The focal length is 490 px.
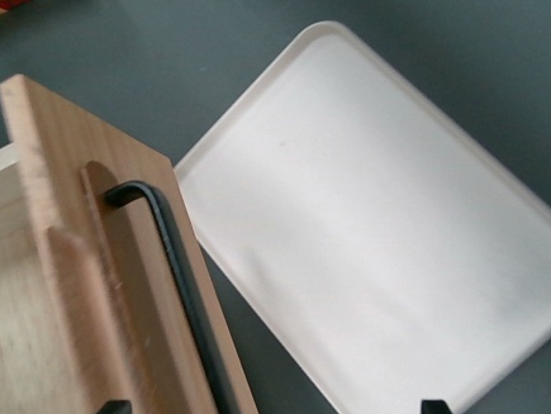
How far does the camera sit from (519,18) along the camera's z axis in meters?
0.47

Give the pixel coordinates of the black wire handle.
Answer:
(189, 315)

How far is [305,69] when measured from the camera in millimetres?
540

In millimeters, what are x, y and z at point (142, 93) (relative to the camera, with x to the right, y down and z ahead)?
(-159, -136, 605)

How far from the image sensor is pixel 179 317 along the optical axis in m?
0.23

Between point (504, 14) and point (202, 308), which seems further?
point (504, 14)

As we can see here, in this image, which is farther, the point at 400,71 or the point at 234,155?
the point at 234,155

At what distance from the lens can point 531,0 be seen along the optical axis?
473mm

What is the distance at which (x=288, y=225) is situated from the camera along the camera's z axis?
1.700 feet

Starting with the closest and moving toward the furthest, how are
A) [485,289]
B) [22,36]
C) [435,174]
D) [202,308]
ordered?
[202,308] < [485,289] < [435,174] < [22,36]

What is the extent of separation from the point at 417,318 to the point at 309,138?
21.6 cm

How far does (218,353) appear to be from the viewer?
209 millimetres

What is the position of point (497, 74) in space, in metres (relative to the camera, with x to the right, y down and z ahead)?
(0.216, -0.130, 0.472)

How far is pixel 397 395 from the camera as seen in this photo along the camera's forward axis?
0.45 metres

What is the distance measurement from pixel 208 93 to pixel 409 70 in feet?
0.74

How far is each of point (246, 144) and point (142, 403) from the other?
391mm

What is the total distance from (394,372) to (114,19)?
1.753 feet

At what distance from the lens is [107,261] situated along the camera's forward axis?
0.21 meters
